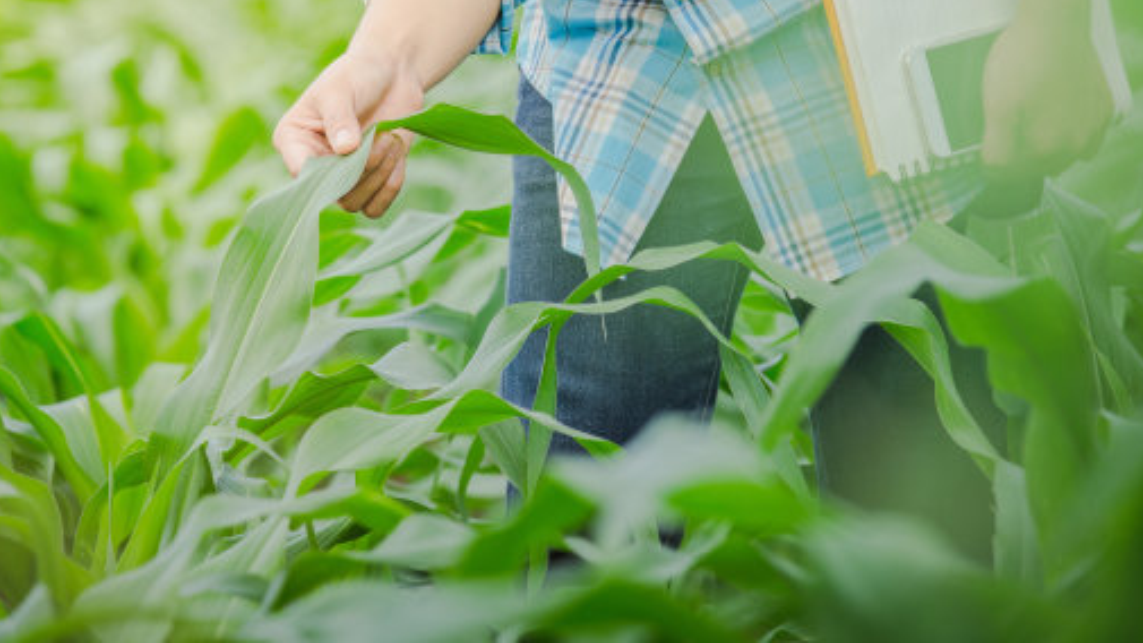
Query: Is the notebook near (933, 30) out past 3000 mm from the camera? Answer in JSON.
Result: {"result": false}
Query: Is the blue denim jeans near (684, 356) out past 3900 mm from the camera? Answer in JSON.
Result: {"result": false}
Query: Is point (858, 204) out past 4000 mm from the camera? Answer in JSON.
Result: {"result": false}
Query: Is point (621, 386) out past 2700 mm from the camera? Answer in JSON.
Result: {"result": false}
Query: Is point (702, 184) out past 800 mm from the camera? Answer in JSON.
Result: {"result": true}
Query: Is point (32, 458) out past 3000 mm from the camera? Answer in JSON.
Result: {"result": false}
